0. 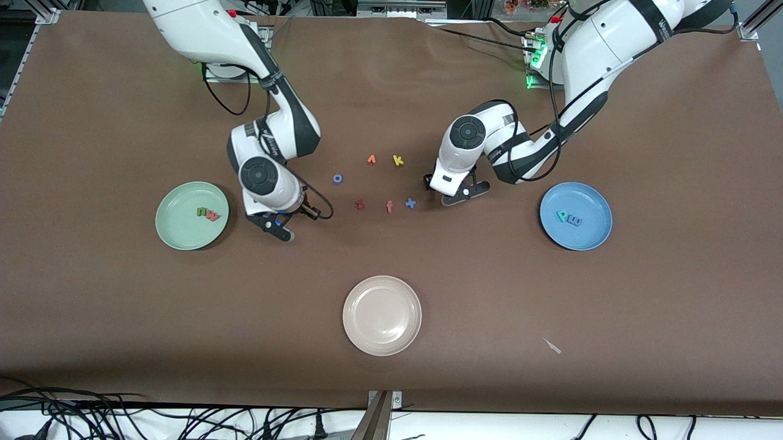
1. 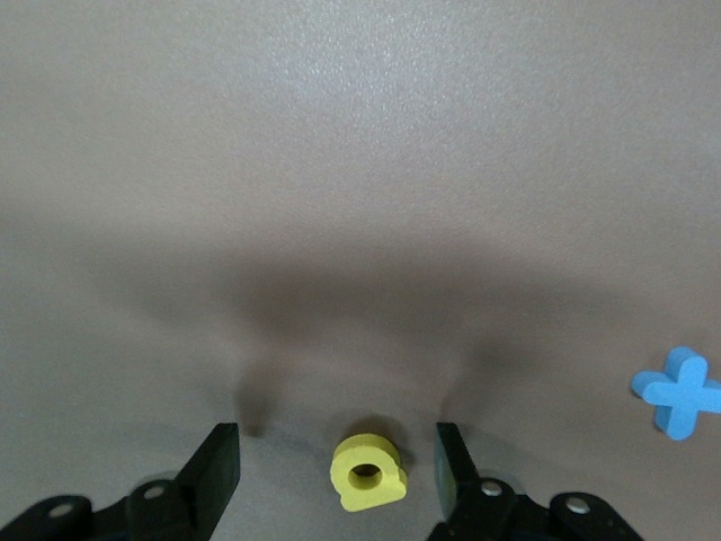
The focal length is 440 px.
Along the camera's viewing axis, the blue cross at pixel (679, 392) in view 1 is 0.14 m out.
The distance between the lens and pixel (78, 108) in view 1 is 0.13 m.
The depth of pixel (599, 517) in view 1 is 0.10 m.
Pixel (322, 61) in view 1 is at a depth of 0.13 m.
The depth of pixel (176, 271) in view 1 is 0.14 m.
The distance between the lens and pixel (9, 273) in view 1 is 0.15 m.
